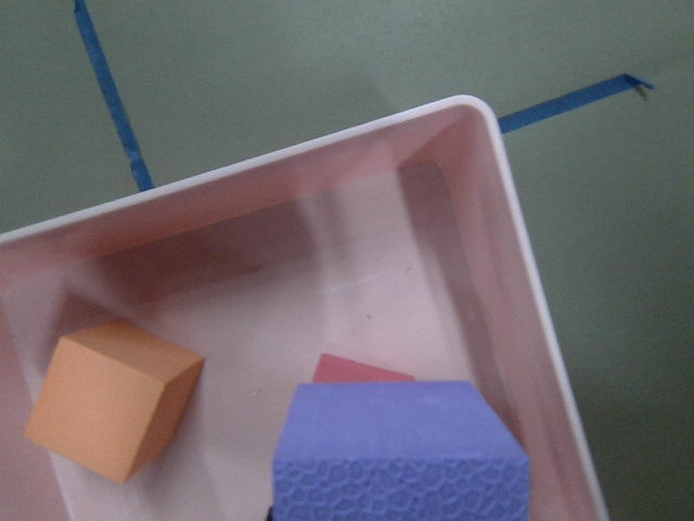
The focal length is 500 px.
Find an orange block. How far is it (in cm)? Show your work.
Pixel: (119, 384)
Edges: (82, 465), (141, 330)
Span in the image = √((141 − 82)² + (465 − 330)²) = 147 px
Physical span ≈ 8.4 cm
Depth = focal length × physical span ÷ span in the image = 500 × 8.4 ÷ 147 = 28.6 cm
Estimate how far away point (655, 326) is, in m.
0.313
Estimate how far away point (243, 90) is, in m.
0.320
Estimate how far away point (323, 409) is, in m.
0.165
